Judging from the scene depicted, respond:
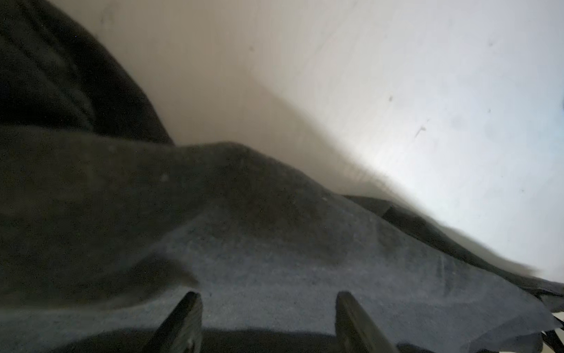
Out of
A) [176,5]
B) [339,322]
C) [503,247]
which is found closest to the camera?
[176,5]

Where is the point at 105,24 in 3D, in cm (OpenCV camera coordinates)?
(-4.9, -4.0, 6.2)

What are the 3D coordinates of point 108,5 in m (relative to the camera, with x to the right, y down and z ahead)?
(-0.047, -0.043, 0.060)

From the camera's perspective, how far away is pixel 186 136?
85 mm

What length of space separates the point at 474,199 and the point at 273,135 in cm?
15.5

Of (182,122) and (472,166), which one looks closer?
(182,122)

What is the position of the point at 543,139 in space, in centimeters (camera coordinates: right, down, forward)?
(16.2, -2.1, 15.3)

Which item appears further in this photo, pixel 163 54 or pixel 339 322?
pixel 339 322

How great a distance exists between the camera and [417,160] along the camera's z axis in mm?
128

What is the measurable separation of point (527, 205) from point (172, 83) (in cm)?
26.6

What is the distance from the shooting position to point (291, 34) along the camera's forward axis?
3.02 inches

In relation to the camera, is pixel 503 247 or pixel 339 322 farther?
pixel 503 247

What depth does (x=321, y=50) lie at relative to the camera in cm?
8.2

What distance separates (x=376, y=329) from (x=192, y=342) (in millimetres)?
64

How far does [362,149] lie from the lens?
11.3 cm

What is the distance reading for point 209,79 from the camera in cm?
7.7

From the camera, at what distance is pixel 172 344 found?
0.218 ft

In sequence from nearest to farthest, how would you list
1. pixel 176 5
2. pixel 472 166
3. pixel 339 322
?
1. pixel 176 5
2. pixel 339 322
3. pixel 472 166

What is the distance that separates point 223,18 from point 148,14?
21mm

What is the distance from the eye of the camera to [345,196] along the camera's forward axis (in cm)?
12.7

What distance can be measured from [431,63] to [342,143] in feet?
0.15

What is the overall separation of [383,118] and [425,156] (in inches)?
1.60

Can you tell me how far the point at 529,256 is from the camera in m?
0.26
